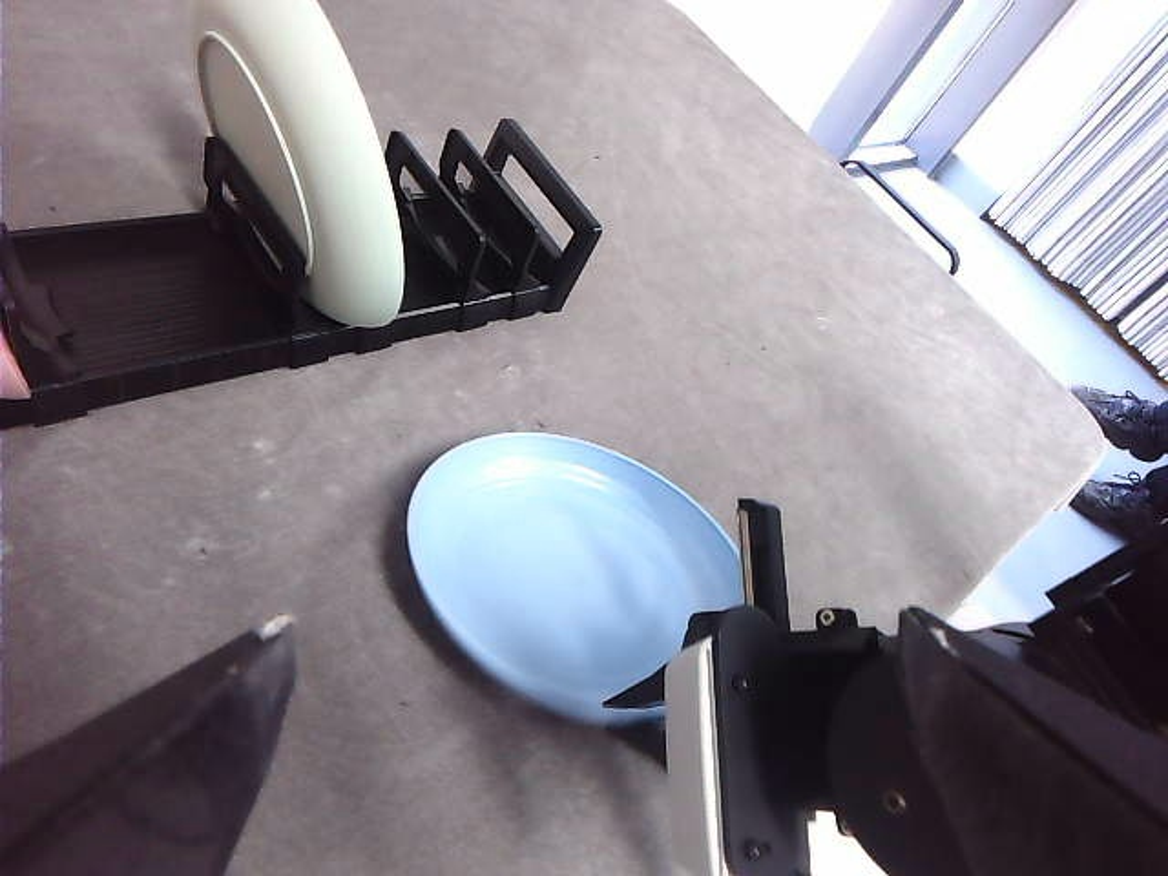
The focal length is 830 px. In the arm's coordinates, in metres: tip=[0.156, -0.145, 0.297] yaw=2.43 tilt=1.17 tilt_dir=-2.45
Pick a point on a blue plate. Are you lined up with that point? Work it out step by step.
Blue plate: pixel (566, 564)
Where the gripper would land if lowered straight down: below the image
Error right in the image ~ 0.084 m
Error up in the image ~ 0.215 m
Image right, in the arm's axes = (cos(yaw), sin(yaw)) = (cos(2.43), sin(2.43)) = (-0.757, 0.653)
Image up, in the arm's axes = (-sin(yaw), cos(yaw)) = (-0.653, -0.757)
Move = error right * image right + error up * image up = 0.084 * (-0.757, 0.653) + 0.215 * (-0.653, -0.757) = (-0.204, -0.108) m
Target = tip + move = (0.156, -0.145) + (-0.204, -0.108) = (-0.048, -0.253) m
Length of the move = sqrt((-0.204)**2 + (-0.108)**2) = 0.231 m
Lined up (within 0.02 m)? 0.231 >= 0.02, so no
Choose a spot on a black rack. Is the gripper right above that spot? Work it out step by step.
Black rack: pixel (135, 309)
Where the gripper would land if lowered straight down: below the image
Error right in the image ~ -0.175 m
Error up in the image ~ 0.305 m
Image right, in the arm's axes = (cos(yaw), sin(yaw)) = (cos(2.43), sin(2.43)) = (-0.757, 0.653)
Image up, in the arm's axes = (-sin(yaw), cos(yaw)) = (-0.653, -0.757)
Move = error right * image right + error up * image up = -0.175 * (-0.757, 0.653) + 0.305 * (-0.653, -0.757) = (-0.067, -0.345) m
Target = tip + move = (0.156, -0.145) + (-0.067, -0.345) = (0.089, -0.490) m
Length of the move = sqrt((-0.067)**2 + (-0.345)**2) = 0.351 m
Lined up (within 0.02 m)? 0.351 >= 0.02, so no
